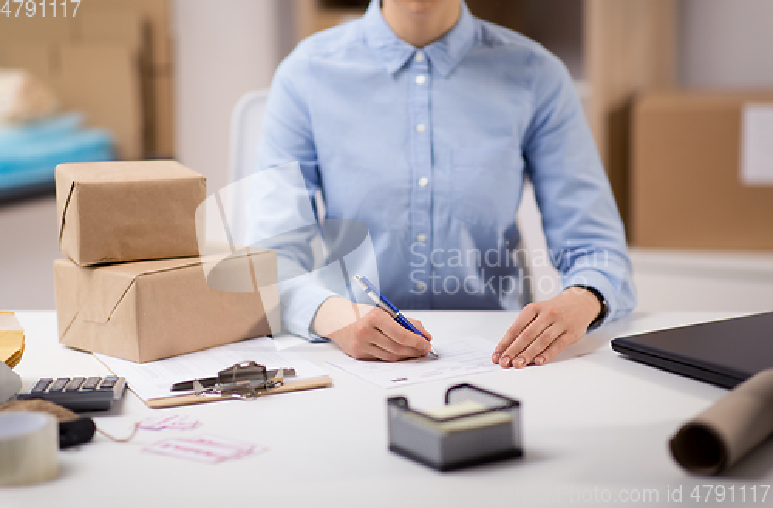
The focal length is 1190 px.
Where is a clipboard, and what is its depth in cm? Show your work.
Location: (218, 385)
Edge pixels: (113, 372), (326, 372)
Apparent size = 326 - 113 = 213 px
Physical size ~ 23.1 cm
Depth = focal length * physical size / apparent size = 1190 * 23.1 / 213 = 129.1 cm
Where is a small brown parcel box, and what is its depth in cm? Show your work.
Location: (167, 304)
Edge pixels: (57, 314), (277, 295)
Apparent size = sqrt((277 - 57)**2 + (314 - 295)**2) = 221 px
Physical size ~ 26.1 cm
Depth = focal length * physical size / apparent size = 1190 * 26.1 / 221 = 140.5 cm
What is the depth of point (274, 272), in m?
1.499
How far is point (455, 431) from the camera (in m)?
1.082
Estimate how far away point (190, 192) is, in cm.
145.8
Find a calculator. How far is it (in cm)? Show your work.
Location: (79, 391)
Edge pixels: (16, 396), (124, 389)
Apparent size = sqrt((124 - 16)**2 + (396 - 389)**2) = 108 px
Physical size ~ 11.1 cm
Depth = focal length * physical size / apparent size = 1190 * 11.1 / 108 = 122.3 cm
